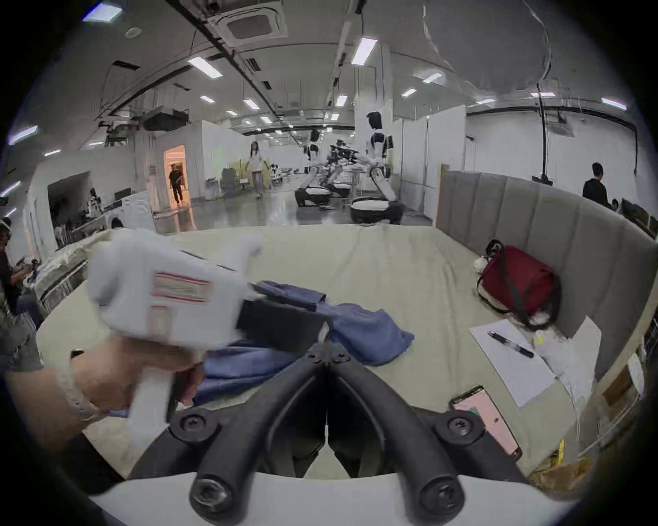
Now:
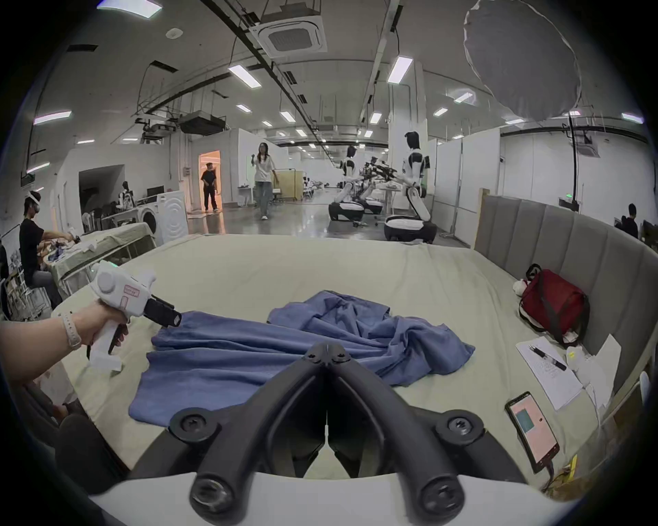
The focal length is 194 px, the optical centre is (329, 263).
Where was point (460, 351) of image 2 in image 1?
[394, 339]
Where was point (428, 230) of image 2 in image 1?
[394, 210]
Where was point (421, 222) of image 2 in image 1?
[386, 202]
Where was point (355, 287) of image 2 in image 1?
[296, 275]
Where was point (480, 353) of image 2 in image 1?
[423, 341]
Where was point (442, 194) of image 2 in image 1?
[409, 173]
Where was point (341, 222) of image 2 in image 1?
[308, 208]
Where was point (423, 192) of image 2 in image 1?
[387, 172]
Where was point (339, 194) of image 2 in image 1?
[305, 180]
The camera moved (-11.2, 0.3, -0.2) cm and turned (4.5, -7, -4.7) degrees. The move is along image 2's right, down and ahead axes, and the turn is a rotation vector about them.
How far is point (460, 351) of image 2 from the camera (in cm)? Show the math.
Same point in image 1: (394, 339)
Lens distortion: too large to triangulate
Estimated depth ≈ 28.9 cm
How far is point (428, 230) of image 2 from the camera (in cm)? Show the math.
Same point in image 1: (394, 210)
Lens distortion: too large to triangulate
Estimated depth ≈ 228.9 cm
